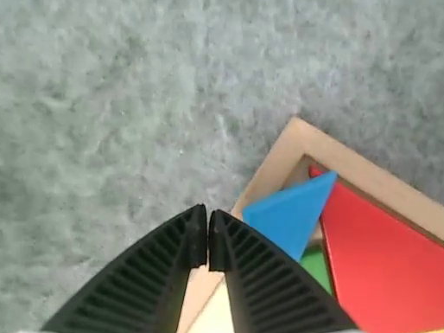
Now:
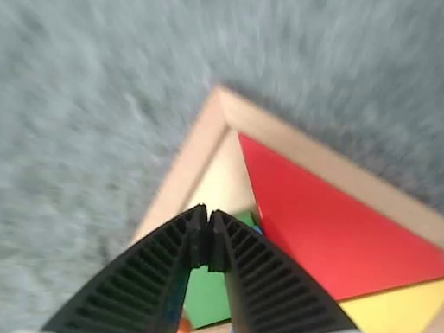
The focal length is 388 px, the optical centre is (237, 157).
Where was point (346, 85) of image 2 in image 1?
[431, 120]
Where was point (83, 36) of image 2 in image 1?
[180, 56]
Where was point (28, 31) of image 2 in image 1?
[127, 47]
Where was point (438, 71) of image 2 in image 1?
out of view
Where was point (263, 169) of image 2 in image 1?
[347, 196]
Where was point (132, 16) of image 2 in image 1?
[229, 41]
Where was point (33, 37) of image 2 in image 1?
[131, 53]
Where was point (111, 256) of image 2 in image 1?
hidden
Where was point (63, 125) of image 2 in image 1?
[149, 139]
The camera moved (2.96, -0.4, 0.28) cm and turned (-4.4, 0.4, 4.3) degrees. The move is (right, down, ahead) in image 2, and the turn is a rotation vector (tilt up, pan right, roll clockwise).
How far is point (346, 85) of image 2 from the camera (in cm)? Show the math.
Match in image 1: (431, 120)
Lens distortion: small
Corrected for the turn = (431, 120) rotated by (4.4, -0.4, -4.3) degrees = (425, 75)
Parallax in x = 425 - 346 = 79 px
Pixels from centre = 425 - 237 = 188 px
Depth = (focal length * move right - pixels from centre * move ahead) / parallax = (388 * 2.96 - 188 * 0.28) / 79 = (1148.48 - 52.64) / 79 = 1095.84 / 79 = 13.9 cm
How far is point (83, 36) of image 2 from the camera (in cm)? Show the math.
Match in image 1: (180, 56)
Lens distortion: small
Corrected for the turn = (180, 56) rotated by (4.4, -0.4, -4.3) degrees = (167, 28)
Parallax in x = 167 - 83 = 84 px
Pixels from centre = 167 - 237 = -70 px
Depth = (focal length * move right - pixels from centre * move ahead) / parallax = (388 * 2.96 - (-70) * 0.28) / 84 = (1148.48 - (-19.6)) / 84 = 1168.08 / 84 = 13.9 cm
